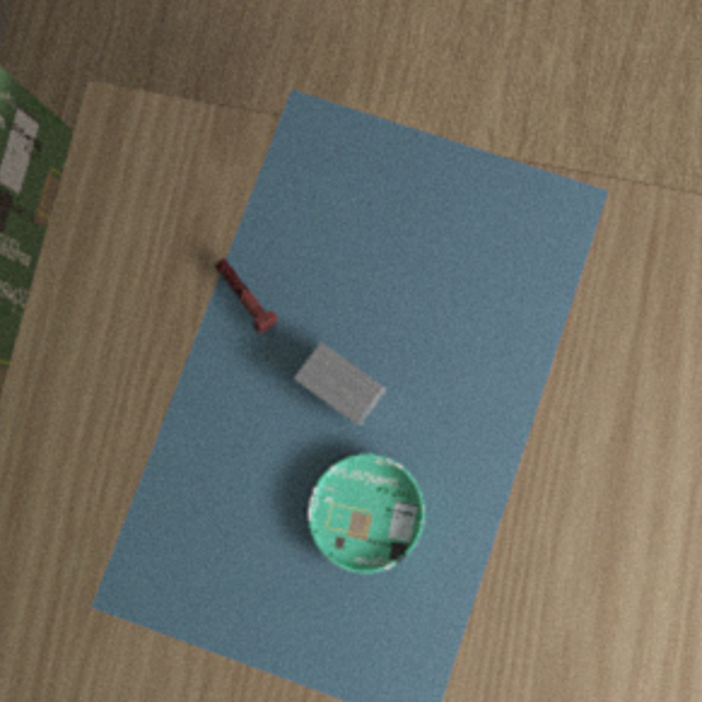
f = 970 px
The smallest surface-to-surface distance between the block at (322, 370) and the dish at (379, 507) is 3.3 cm.
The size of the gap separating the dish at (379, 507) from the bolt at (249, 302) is 17.1 cm.
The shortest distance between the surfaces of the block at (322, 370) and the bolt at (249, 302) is 6.1 cm.
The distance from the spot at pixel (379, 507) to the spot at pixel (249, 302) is 26.8 cm.
